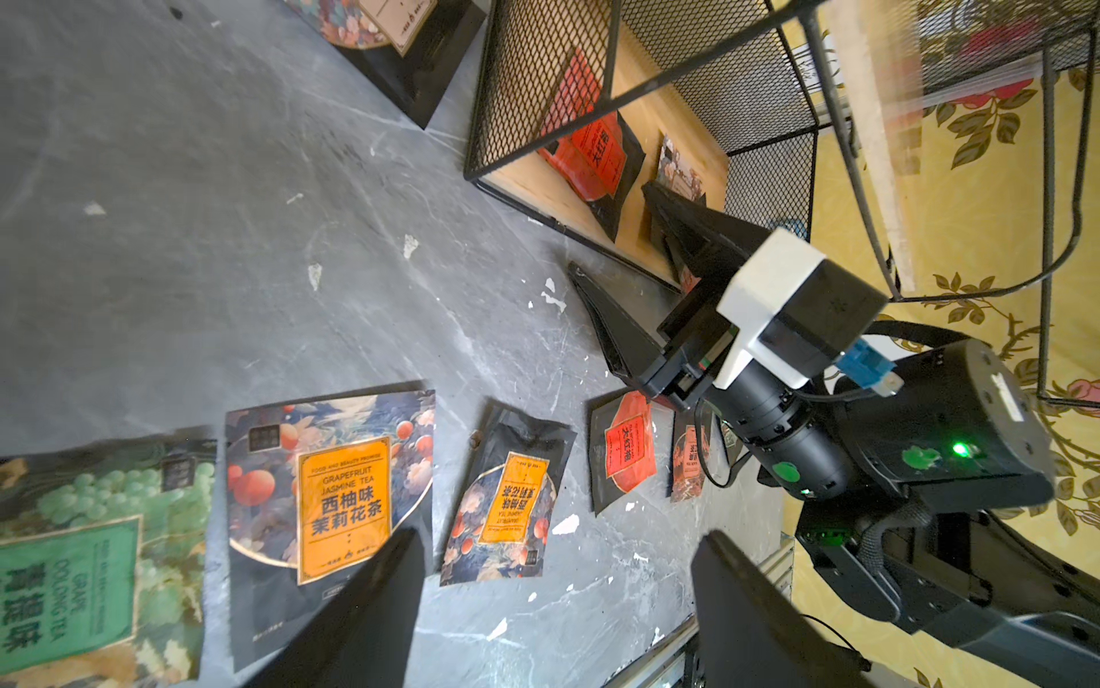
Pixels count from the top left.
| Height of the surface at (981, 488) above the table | 19.6 cm. |
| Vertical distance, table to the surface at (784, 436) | 12.2 cm. |
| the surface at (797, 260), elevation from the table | 13.7 cm. |
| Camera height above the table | 18.3 cm. |
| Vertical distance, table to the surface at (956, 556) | 19.0 cm. |
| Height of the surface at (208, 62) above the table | 0.0 cm. |
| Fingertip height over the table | 11.6 cm. |
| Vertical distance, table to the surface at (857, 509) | 15.2 cm. |
